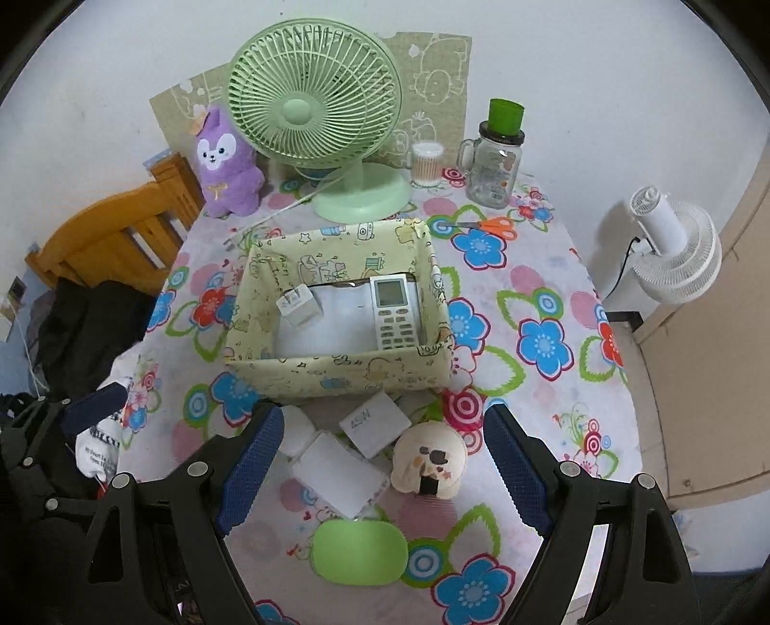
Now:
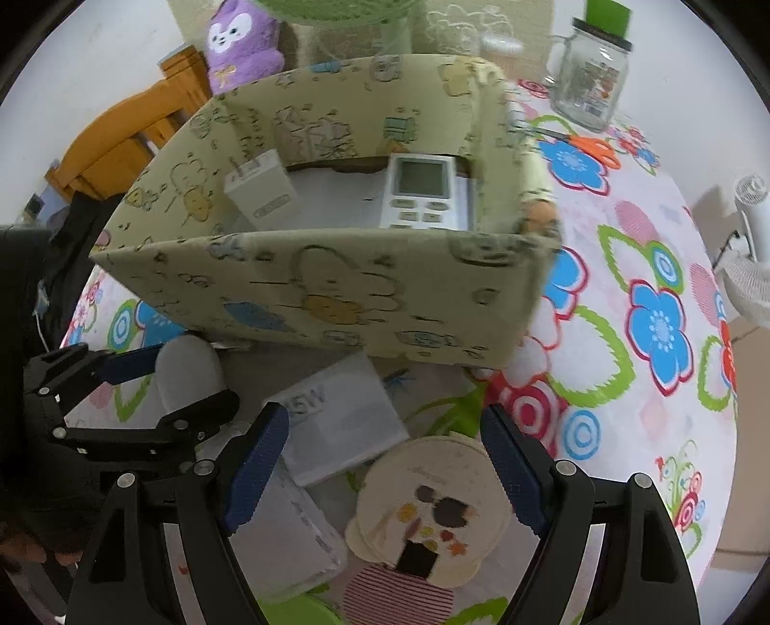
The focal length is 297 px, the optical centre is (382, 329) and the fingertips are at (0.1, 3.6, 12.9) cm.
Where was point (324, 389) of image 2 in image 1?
[368, 410]
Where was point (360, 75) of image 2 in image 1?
[351, 237]
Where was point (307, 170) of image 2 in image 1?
[316, 287]
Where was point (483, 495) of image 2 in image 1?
[451, 446]
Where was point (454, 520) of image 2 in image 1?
[441, 460]
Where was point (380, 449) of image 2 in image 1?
[398, 434]
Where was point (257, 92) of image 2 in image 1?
[286, 245]
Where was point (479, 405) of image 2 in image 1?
[440, 405]
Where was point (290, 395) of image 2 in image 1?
[353, 417]
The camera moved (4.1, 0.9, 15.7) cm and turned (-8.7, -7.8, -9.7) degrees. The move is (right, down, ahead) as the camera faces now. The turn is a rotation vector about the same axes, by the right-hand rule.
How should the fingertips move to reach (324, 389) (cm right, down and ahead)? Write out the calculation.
In image 1: (368, 410)
Lens distortion: small
Without the rotation = (368, 410) rotated by (8.7, 7.8, 9.7) degrees = (399, 363)
Shift in x = 399 - 324 = 75 px
Pixels from centre = 399 - 382 = 17 px
Depth = (focal length × move right - pixels from centre × move ahead) / shift = (297 × 4.1 - 17 × 15.7) / 75 = (1217.7 - 266.9) / 75 = 950.8 / 75 = 12.7 cm
Right of the camera ≈ -2.6 cm
Down from the camera ≈ 2.7 cm
From the fingertips = (right, down, depth) - fingertips = (-2.6, 2.7, 12.7) - (0.1, 3.6, 12.9) = (-2.7, -0.9, -0.2) cm
If I closed now, would that point be between the fingertips? maybe
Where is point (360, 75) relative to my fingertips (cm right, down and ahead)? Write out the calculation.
In image 1: (351, 237)
Lens distortion: too large to triangulate
Depth by eye ≈ 12.9 cm
Right of the camera ≈ -1.3 cm
Down from the camera ≈ -15.2 cm
From the fingertips = (right, down, depth) - fingertips = (-1.3, -15.2, 12.9) - (0.1, 3.6, 12.9) = (-1.4, -18.8, 0.0) cm
If I closed now, would that point be between the fingertips? no
